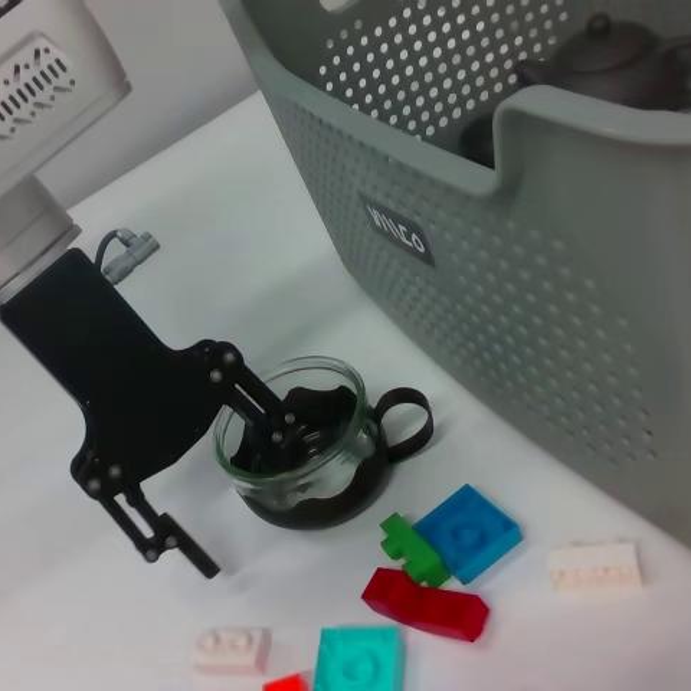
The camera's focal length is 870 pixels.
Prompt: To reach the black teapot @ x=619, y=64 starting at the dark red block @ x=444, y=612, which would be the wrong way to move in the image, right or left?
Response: Left.

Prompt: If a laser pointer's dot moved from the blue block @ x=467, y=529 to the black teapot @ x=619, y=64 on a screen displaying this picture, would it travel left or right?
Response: Right.

